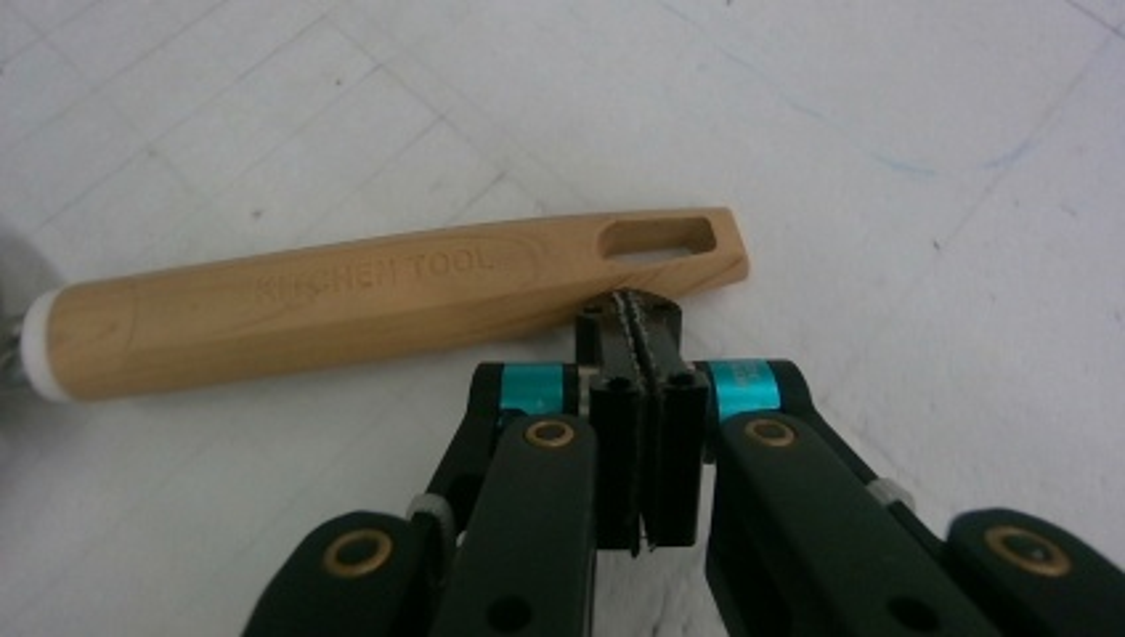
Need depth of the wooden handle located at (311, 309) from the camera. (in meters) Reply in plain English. The range from the camera to the wooden handle located at (311, 309) is 0.099 m.
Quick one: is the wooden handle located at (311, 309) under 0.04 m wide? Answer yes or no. yes
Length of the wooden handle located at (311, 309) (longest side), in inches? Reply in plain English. The longest measurement of the wooden handle located at (311, 309) is around 4.9 in.
